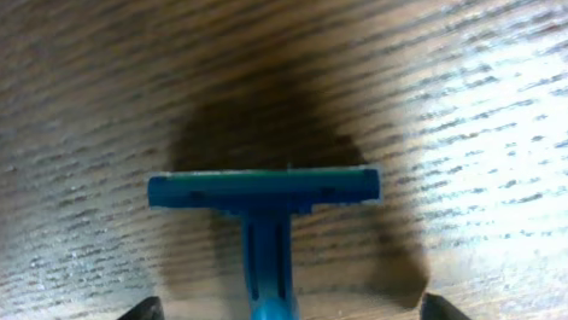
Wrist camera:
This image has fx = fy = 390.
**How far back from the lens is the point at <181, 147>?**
Looks like 7.6 centimeters.

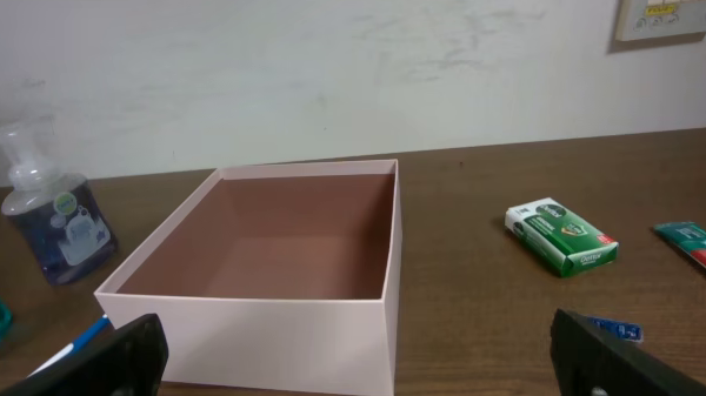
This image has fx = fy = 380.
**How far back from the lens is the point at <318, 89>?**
Looks like 59.0 centimeters.

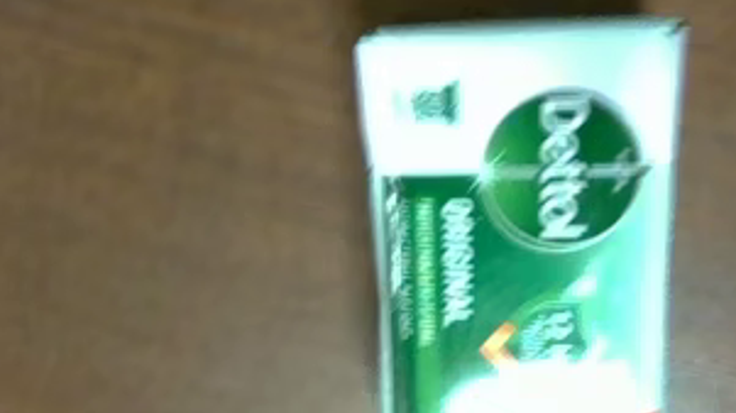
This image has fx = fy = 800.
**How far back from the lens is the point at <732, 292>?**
Looks like 17.5 centimeters.

